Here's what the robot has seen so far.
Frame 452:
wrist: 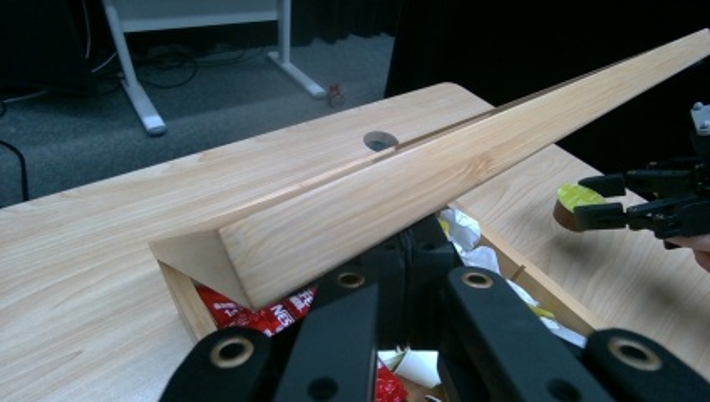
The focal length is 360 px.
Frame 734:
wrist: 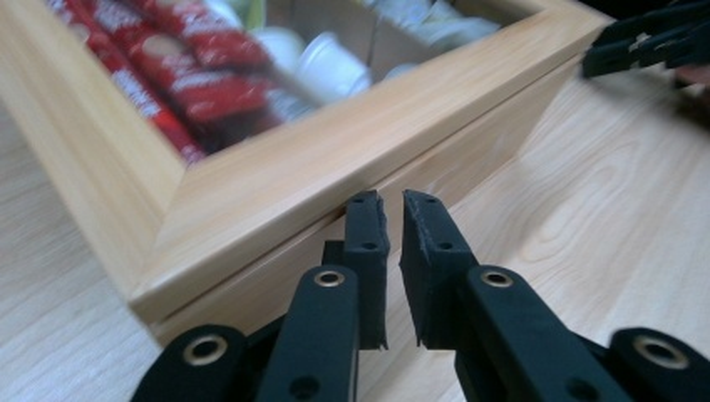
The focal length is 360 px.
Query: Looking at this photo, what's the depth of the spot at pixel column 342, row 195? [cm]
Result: The distance between the lens and the spot at pixel column 342, row 195 is 9.7cm.
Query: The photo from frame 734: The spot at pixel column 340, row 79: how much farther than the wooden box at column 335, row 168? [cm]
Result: Subtracting the depth of the wooden box at column 335, row 168 from that of the spot at pixel column 340, row 79 gives 8.9cm.
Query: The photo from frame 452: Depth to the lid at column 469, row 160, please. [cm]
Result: In camera coordinates, the lid at column 469, row 160 has a depth of 8.5cm.
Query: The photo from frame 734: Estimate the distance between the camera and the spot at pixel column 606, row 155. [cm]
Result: Measured from the camera, the spot at pixel column 606, row 155 is 26.5cm away.
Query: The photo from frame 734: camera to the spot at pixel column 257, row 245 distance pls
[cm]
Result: Measured from the camera, the spot at pixel column 257, row 245 is 8.3cm away.
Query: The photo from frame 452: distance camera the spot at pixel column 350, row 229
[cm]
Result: The spot at pixel column 350, row 229 is at a depth of 7.0cm.
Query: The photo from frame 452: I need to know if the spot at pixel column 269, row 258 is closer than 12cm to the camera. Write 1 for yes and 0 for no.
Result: 1
